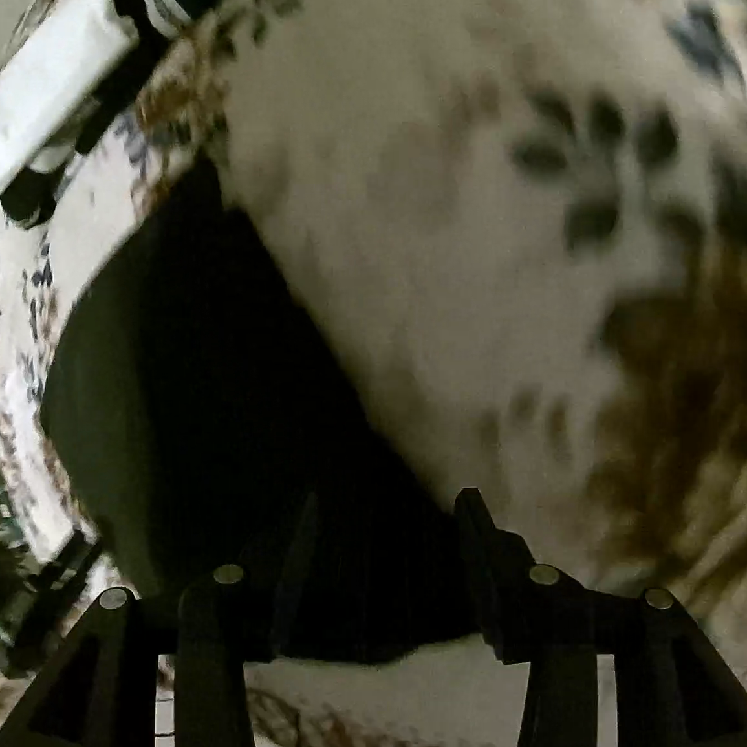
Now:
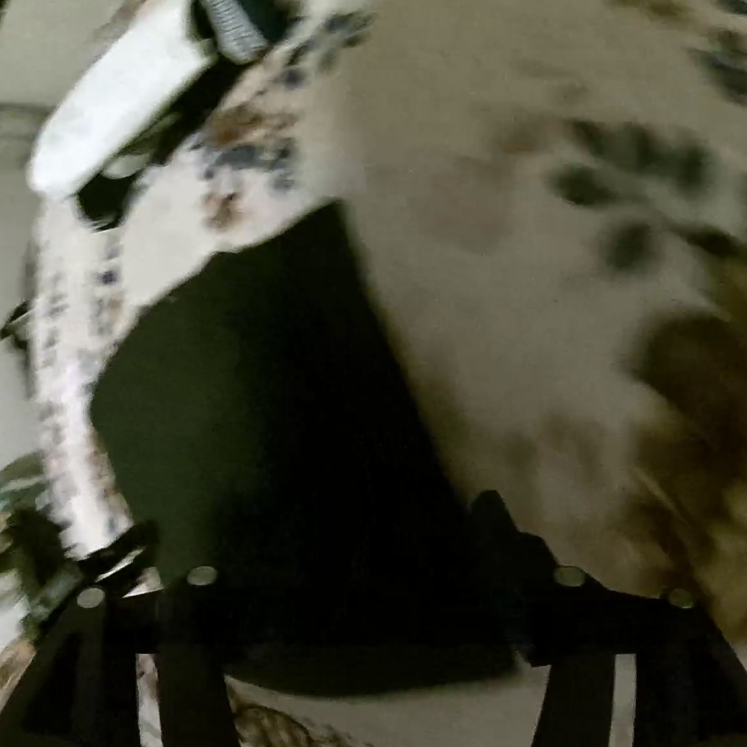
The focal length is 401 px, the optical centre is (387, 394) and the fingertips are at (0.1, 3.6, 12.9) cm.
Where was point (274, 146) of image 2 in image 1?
[205, 123]
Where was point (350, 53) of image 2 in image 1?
[282, 21]
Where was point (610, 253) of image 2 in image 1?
[574, 227]
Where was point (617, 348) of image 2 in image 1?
[583, 324]
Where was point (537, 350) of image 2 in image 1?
[498, 328]
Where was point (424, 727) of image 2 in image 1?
[417, 694]
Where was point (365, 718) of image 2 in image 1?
[359, 695]
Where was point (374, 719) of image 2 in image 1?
[368, 694]
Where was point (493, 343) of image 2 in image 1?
[451, 322]
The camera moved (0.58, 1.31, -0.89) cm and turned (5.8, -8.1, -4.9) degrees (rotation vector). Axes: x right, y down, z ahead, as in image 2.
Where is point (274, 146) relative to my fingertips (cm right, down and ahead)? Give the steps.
Same point in image 1: (205, 123)
Lens distortion: too large to triangulate
Depth ≈ 23.2 cm
Right of the camera ≈ -7.9 cm
Down from the camera ≈ -17.3 cm
From the fingertips = (right, down, depth) − fingertips = (-7.9, -17.3, 23.2) − (0.1, 3.6, 12.9) = (-8.0, -20.9, 10.3) cm
Between the fingers? no
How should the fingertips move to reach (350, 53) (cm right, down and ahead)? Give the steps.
Same point in image 1: (282, 21)
Lens distortion: too large to triangulate
Depth ≈ 18.7 cm
Right of the camera ≈ -2.4 cm
Down from the camera ≈ -22.0 cm
From the fingertips = (right, down, depth) − fingertips = (-2.4, -22.0, 18.7) − (0.1, 3.6, 12.9) = (-2.5, -25.6, 5.8) cm
Between the fingers? no
